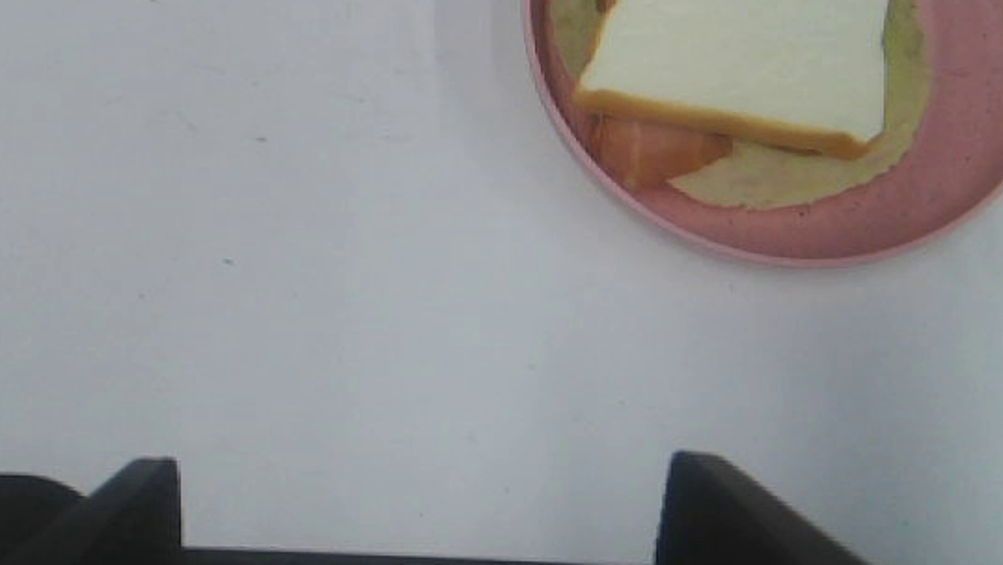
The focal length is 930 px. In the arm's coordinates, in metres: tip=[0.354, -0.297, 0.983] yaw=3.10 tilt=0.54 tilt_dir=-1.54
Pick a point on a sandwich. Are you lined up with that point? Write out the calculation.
Sandwich: pixel (746, 10)
Spot straight below the gripper: (429, 477)
Offset right in the picture ≈ 0.115 m
Offset up in the picture ≈ 0.169 m
Picture right, in the arm's axes = (cos(yaw), sin(yaw)) = (cos(3.10), sin(3.10)) = (-0.999, 0.042)
Picture up, in the arm's axes = (-sin(yaw), cos(yaw)) = (-0.042, -0.999)
Move = offset right · picture right + offset up · picture up = 0.115 · (-0.999, 0.042) + 0.169 · (-0.042, -0.999) = (-0.122, -0.164) m
Goal = tip + move = (0.354, -0.297) + (-0.122, -0.164) = (0.232, -0.461) m
Distance to move = √((-0.122)² + (-0.164)²) = 0.204 m
Lined up (within 0.02 m)? 0.204 ≥ 0.02, so no
